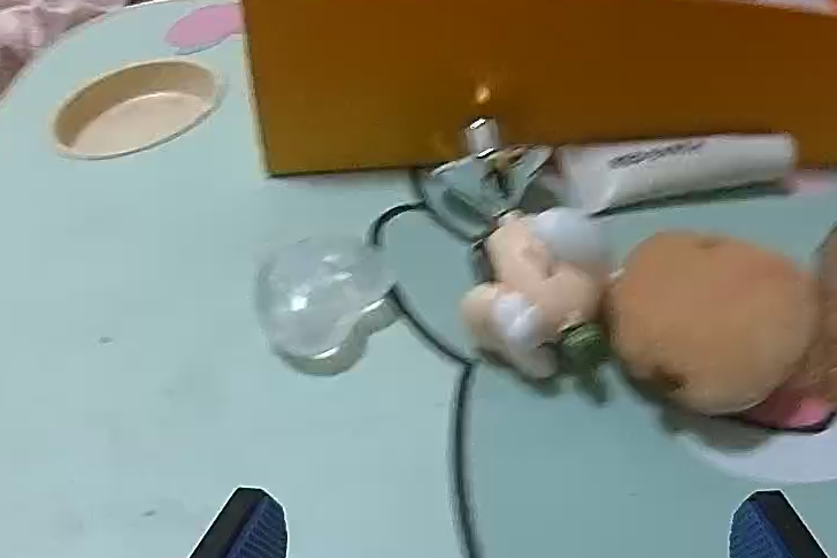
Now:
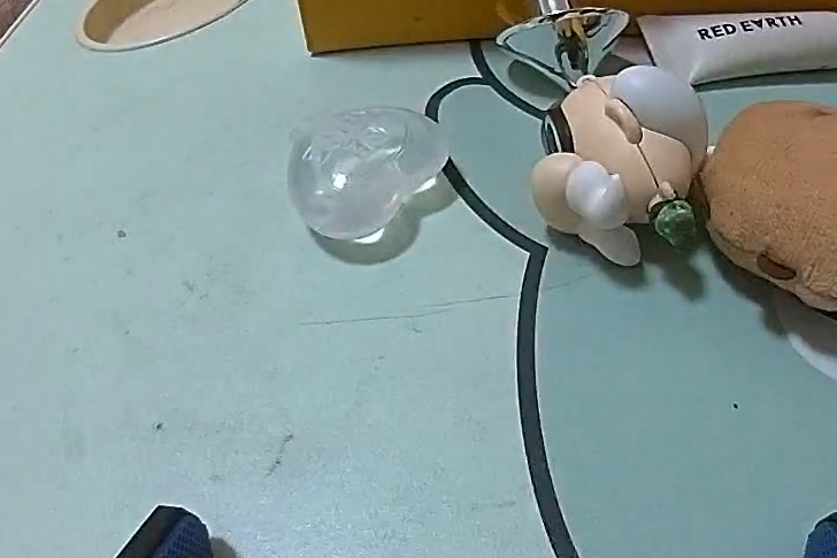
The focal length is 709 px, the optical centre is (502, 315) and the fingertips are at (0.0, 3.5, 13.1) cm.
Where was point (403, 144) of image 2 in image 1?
[353, 271]
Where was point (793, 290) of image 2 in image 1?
[681, 398]
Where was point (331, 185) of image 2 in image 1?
[291, 306]
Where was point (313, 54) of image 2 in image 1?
[269, 176]
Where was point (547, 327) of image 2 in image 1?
[476, 430]
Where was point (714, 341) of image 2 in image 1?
[617, 438]
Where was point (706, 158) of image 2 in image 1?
[611, 285]
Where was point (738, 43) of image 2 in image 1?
[646, 170]
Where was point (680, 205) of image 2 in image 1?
[586, 329]
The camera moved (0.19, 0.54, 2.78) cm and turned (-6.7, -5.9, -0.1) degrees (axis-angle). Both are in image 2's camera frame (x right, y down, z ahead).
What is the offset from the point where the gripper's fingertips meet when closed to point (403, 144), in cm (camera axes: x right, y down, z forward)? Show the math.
Same point in image 1: (353, 271)
Lens distortion: too large to triangulate
Estimated depth ≈ 16.1 cm
Right of the camera = (x - centre x) * depth / focal length = (403 - 502) * 16.1 / 709 = -2.2 cm
Down from the camera = (y - centre y) * depth / focal length = (144 - 315) * 16.1 / 709 = -3.9 cm
From the fingertips = (right, down, depth) - fingertips = (-2.2, -3.9, 16.1) - (0.0, 3.5, 13.1) = (-2.2, -7.4, 3.0) cm
If I closed now, would that point be between the fingertips? no
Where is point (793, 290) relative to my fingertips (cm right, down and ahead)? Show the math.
Same point in image 1: (681, 398)
Lens distortion: too large to triangulate
Estimated depth ≈ 13.2 cm
Right of the camera ≈ 5.8 cm
Down from the camera ≈ -0.5 cm
From the fingertips = (right, down, depth) - fingertips = (5.8, -0.5, 13.2) - (0.0, 3.5, 13.1) = (5.8, -4.0, 0.1) cm
If I closed now, would that point be between the fingertips? no
